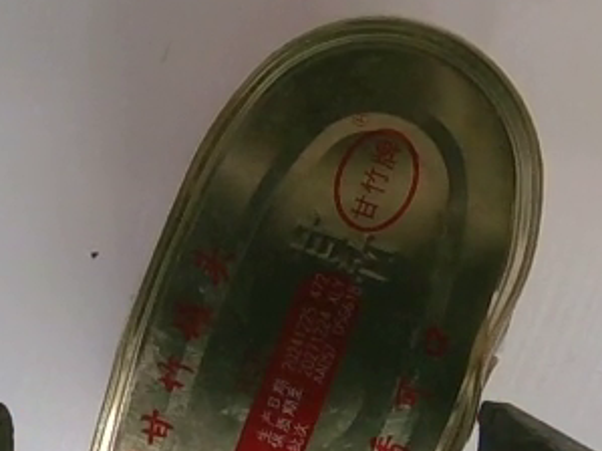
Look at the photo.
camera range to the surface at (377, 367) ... 157 mm
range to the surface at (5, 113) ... 230 mm
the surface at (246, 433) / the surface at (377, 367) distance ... 30 mm
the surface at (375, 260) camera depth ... 155 mm
